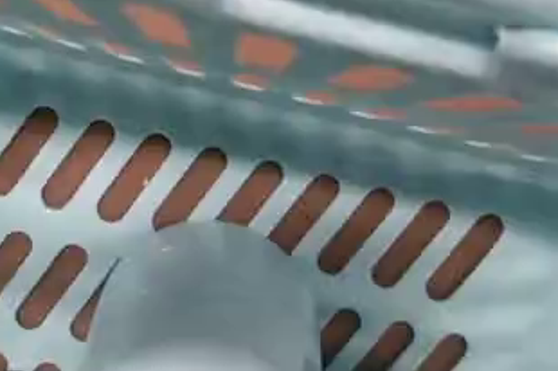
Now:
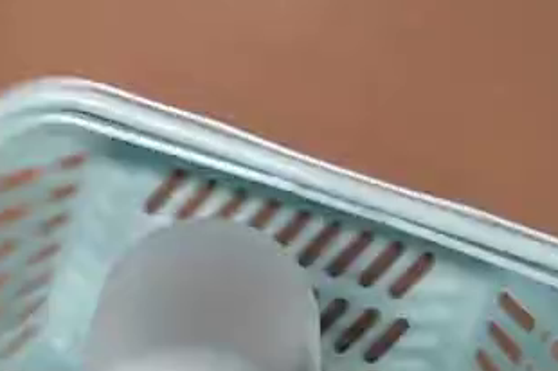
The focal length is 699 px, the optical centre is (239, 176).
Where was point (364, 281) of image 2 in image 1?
[383, 277]
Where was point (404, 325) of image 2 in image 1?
[458, 345]
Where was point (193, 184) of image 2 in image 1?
[70, 134]
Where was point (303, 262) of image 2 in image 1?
[284, 250]
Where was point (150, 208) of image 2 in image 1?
out of view
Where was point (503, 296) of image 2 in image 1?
out of view
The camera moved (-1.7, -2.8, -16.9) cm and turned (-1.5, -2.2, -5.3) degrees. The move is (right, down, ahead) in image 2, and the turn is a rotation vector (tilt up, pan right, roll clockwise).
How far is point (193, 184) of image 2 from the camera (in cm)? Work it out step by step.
Match in image 1: (70, 134)
Lens distortion: small
Without the rotation = (70, 134) rotated by (1.5, 2.2, 5.3) degrees = (103, 102)
Shift in x = 103 - 193 = -90 px
Pixels from centre = 103 - 239 = -136 px
Depth = (focal length * move right - pixels from centre * move ahead) / shift = (699 * (-1.7) - (-136) * (-16.9)) / (-90) = (-1188.3 - 2298.4) / (-90) = -3486.7 / (-90) = 38.7 cm
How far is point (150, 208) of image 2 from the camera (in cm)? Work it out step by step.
Match in image 1: out of view, so can't triangulate
Depth: about 39.2 cm
